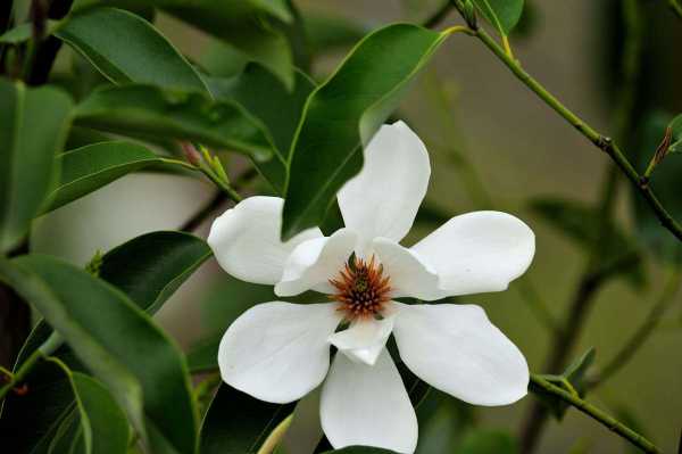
[request] Which is further into the scene, the spot at pixel (19, 205) or the white petal at (460, 353)?
[reply] the white petal at (460, 353)
[request] Guess how far the green leaf at (350, 117) is from the lens.
[reply] approx. 15.8 inches
[request] Work out how far the spot at pixel (100, 106) is from the white petal at (460, 353).
[reply] approx. 4.9 inches
[request] How far is it from the spot at pixel (19, 205) over to the green leaf at (350, 117)?
[reply] approx. 3.7 inches
[request] Along the viewing direction, how far away is the spot at pixel (14, 277)?
[reply] approx. 14.4 inches
